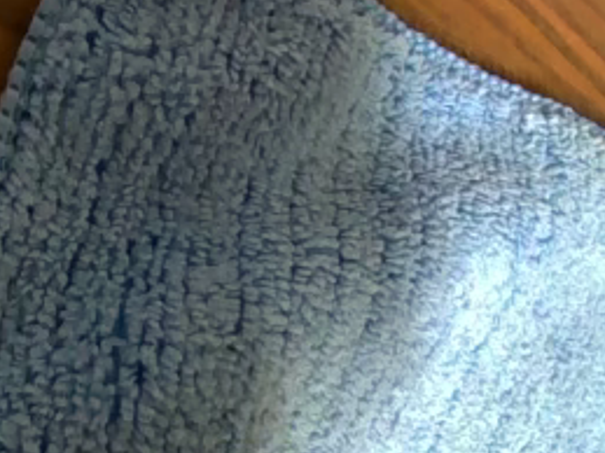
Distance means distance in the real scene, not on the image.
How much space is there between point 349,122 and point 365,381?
4.4 centimetres

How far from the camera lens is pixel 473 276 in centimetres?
14.4

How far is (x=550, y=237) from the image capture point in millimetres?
158

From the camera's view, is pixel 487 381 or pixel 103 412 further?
pixel 487 381

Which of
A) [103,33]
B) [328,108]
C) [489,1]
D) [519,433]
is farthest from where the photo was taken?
[519,433]

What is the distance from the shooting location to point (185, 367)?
0.106m

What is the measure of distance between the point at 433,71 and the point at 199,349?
0.061 meters

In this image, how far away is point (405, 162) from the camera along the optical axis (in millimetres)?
128

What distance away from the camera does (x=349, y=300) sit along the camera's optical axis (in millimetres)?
124

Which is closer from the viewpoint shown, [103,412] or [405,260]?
[103,412]

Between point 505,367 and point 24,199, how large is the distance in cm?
10.7

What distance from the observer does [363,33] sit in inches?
4.68

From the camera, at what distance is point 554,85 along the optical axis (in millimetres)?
163

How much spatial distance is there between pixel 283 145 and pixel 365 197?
0.060 feet

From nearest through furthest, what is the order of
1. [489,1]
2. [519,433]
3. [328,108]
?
[328,108]
[489,1]
[519,433]

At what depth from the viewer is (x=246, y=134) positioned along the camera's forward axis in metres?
0.108

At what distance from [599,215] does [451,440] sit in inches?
2.27

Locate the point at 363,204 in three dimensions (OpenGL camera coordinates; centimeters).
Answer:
(0.9, 0.3, -12.3)

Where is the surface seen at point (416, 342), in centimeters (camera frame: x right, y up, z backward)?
(2.0, -2.1, -13.8)

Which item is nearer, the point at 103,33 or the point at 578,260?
the point at 103,33

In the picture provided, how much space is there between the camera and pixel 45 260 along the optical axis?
0.299ft

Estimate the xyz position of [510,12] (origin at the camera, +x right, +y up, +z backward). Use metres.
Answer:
(0.039, 0.040, -0.149)
